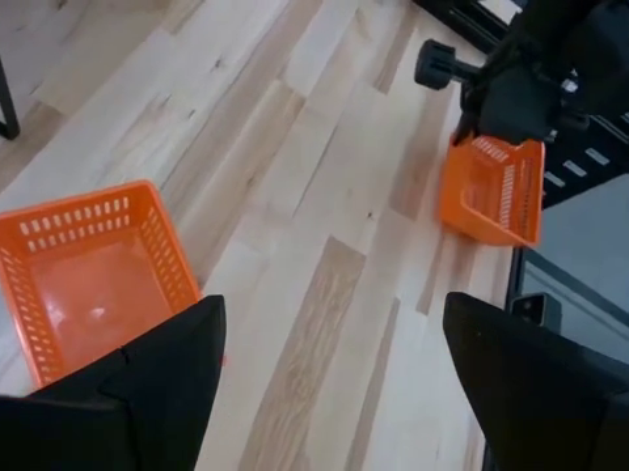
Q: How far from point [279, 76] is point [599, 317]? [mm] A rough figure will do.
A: 2317 millimetres.
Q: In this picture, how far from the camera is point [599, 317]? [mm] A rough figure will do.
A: 2183 millimetres.
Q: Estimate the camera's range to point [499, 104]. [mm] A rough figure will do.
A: 393 millimetres.
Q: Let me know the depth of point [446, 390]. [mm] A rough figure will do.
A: 445 millimetres.
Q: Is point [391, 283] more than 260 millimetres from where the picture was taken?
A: Yes.
